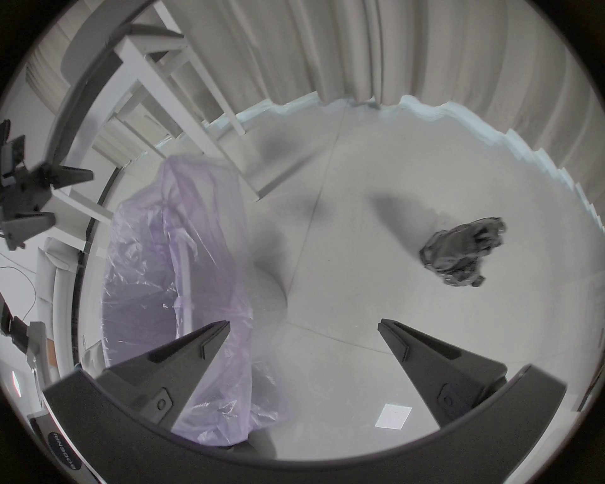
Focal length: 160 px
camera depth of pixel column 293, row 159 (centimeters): 43
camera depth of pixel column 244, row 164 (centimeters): 48
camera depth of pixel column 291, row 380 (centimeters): 25
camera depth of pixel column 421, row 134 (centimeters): 35
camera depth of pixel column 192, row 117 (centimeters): 19
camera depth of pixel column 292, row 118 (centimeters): 51
